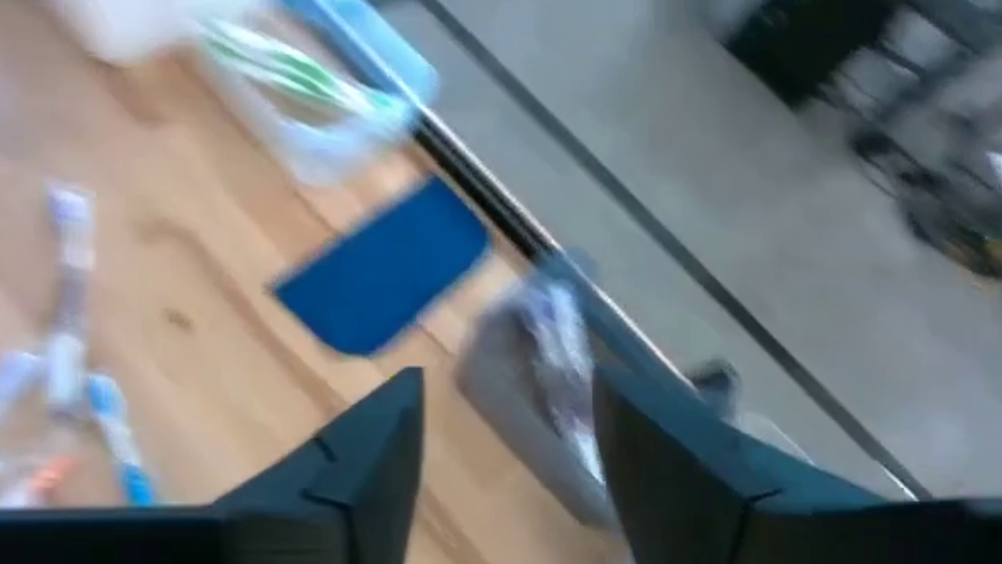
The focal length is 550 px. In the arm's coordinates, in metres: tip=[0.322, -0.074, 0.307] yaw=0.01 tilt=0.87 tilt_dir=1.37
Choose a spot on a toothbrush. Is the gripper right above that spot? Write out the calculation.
Toothbrush: at (70, 204)
Going straight down, the gripper lands at: (369, 534)
Gap right in the image ≈ -0.249 m
Gap up in the image ≈ 0.223 m
Image right, in the arm's axes = (cos(yaw), sin(yaw)) = (cos(0.01), sin(0.01)) = (1.000, 0.010)
Image up, in the arm's axes = (-sin(yaw), cos(yaw)) = (-0.010, 1.000)
Move = gap right × image right + gap up × image up = -0.249 × (1.000, 0.010) + 0.223 × (-0.010, 1.000) = (-0.251, 0.221) m
Target = tip + move = (0.322, -0.074) + (-0.251, 0.221) = (0.071, 0.147) m
Length of the move = √((-0.251)² + 0.221²) = 0.334 m
Lined up (within 0.02 m)? 0.334 ≥ 0.02, so no
